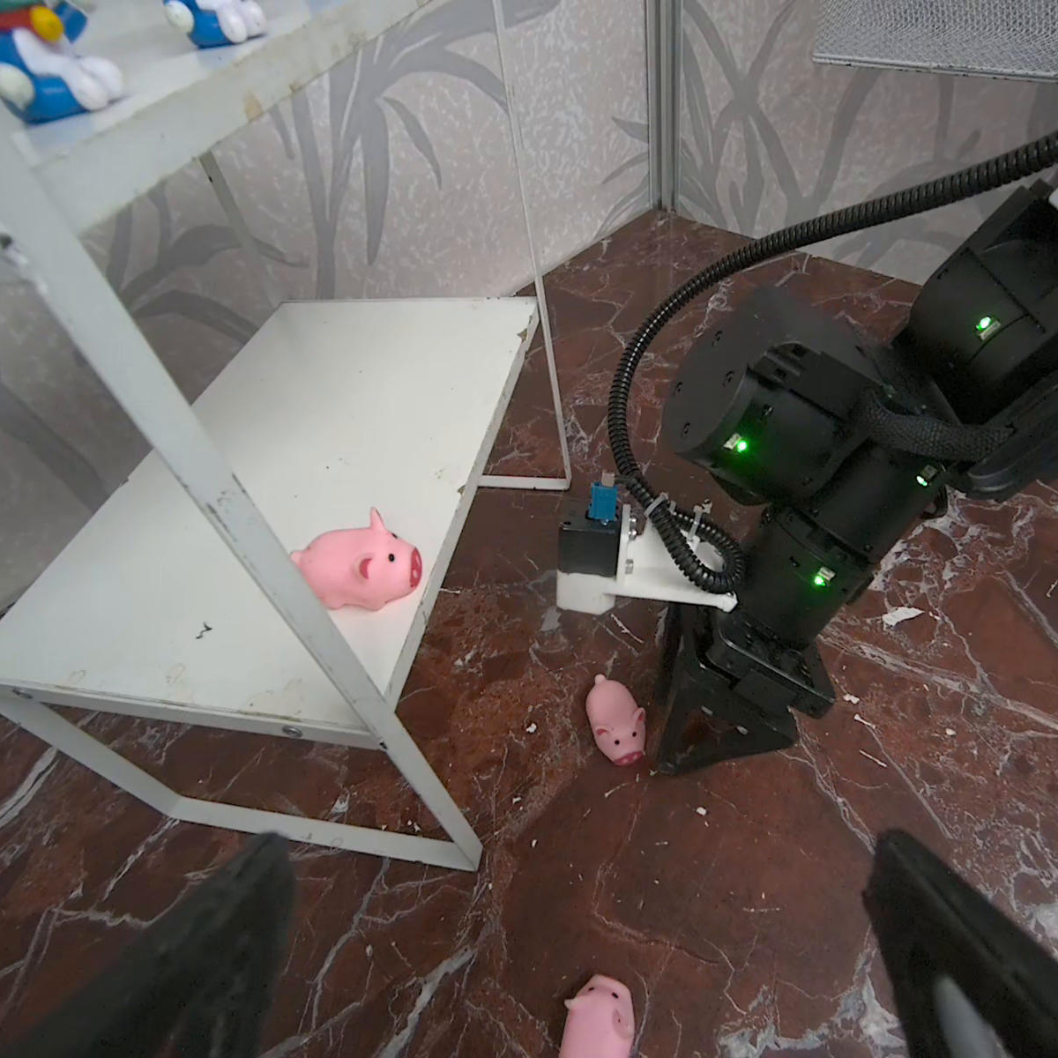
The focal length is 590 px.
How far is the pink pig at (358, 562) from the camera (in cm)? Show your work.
Actual size ≈ 3.3 cm
Opposite edges: (342, 530), (380, 607)
Size in the image = √((380 − 342)² + (607 − 530)²) = 86 px
Distance from the camera = focal length × actual size / size in the image = 590 × 3.3 / 86 = 22.6 cm
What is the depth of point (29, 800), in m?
0.391
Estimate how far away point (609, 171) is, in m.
0.832
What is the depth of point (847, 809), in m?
0.335
